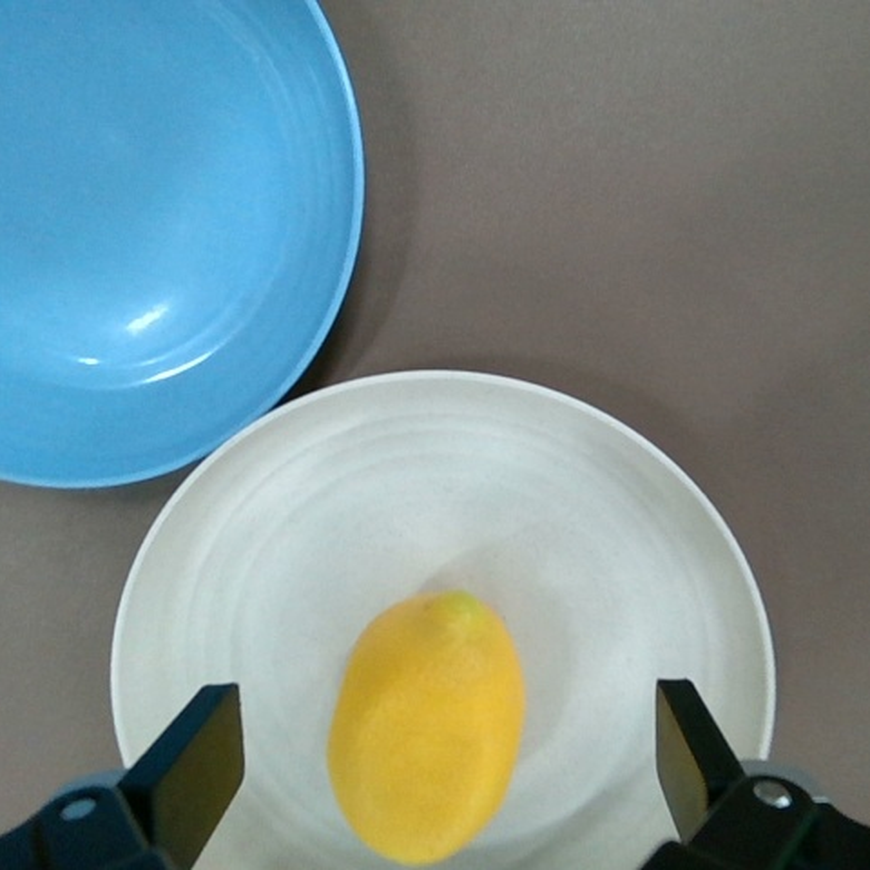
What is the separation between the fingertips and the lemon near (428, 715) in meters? Around 0.053 metres to the lemon near (428, 715).
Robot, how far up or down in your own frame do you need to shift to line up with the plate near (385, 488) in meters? Approximately 0.032 metres up.
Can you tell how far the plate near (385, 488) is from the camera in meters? That's 0.249 metres.
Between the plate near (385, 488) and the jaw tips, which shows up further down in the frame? The jaw tips are further down in the frame.
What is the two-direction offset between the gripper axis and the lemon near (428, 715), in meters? You'd move 0.009 metres left and 0.029 metres down.
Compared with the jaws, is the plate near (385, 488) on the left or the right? Left!
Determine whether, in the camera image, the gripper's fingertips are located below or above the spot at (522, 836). In the camera image, the gripper's fingertips are above the spot at (522, 836).
